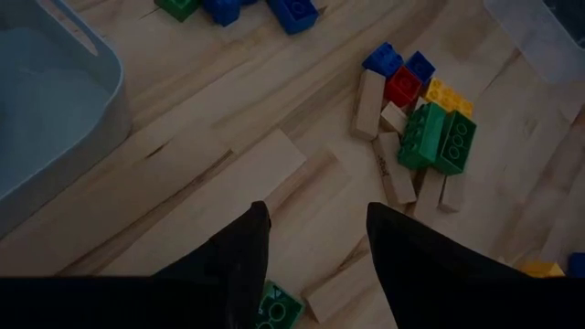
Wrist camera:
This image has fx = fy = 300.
How far is the tan wooden block seen at 370,91 from my fingertips? A rough figure will do. roughly 24 centimetres
Figure out whether the green brick seen at 417,153 lies left or right of the hand. right
If I'm looking through this camera, how far away is the green brick seen at 417,153? A rough figure will do. roughly 28 centimetres
